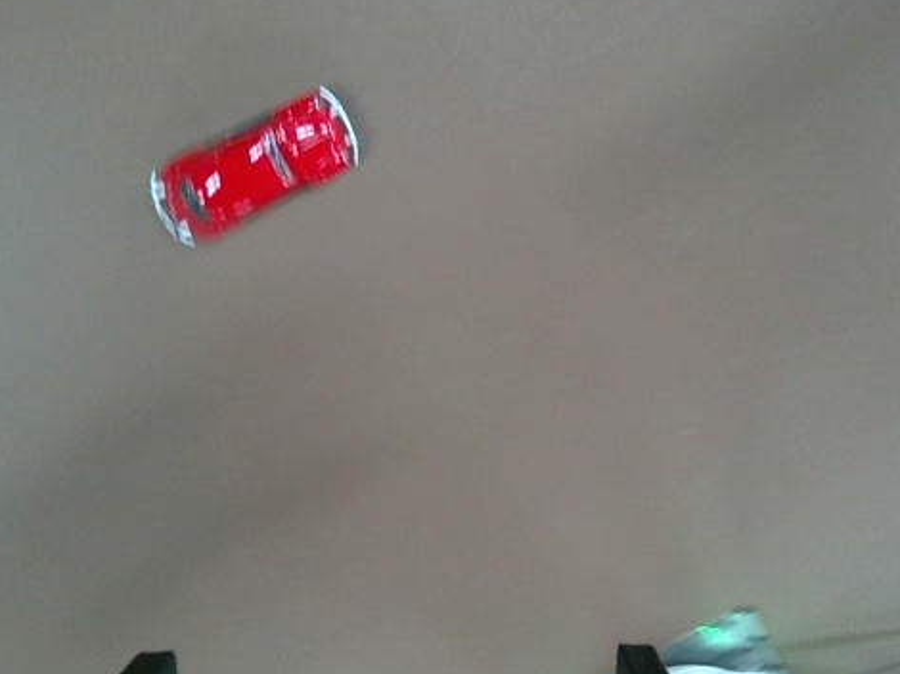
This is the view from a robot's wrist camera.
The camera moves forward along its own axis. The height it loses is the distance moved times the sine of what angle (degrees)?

69

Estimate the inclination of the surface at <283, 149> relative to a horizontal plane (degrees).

3

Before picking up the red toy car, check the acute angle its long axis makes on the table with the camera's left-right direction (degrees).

25

